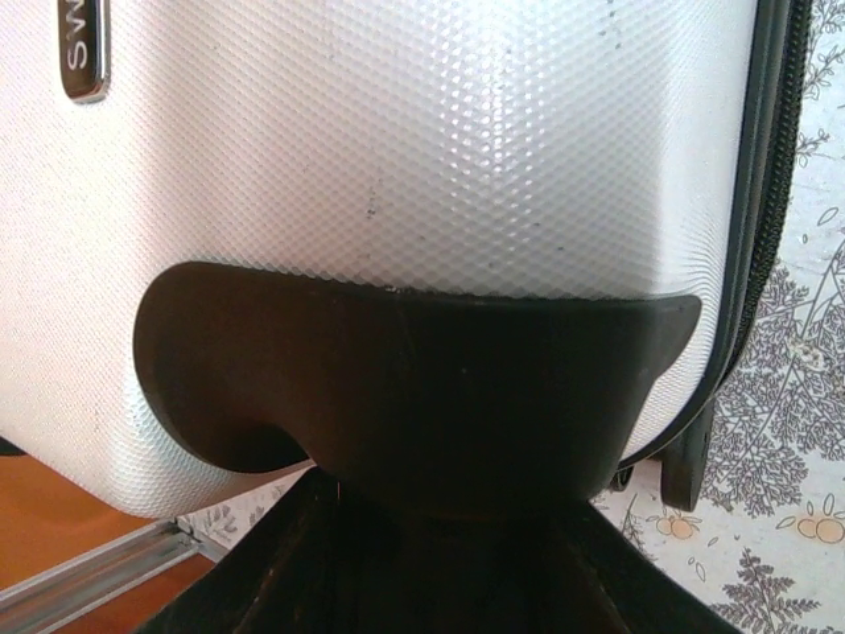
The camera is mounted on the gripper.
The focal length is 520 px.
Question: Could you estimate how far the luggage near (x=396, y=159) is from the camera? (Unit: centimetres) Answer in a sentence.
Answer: The distance from the camera to the luggage near (x=396, y=159) is 6.1 centimeters.

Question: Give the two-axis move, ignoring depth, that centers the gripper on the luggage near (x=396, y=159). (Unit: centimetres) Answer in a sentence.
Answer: The lateral and vertical move bringing the gripper in line with the luggage near (x=396, y=159) is 0.5 centimeters left and 6.2 centimeters up.

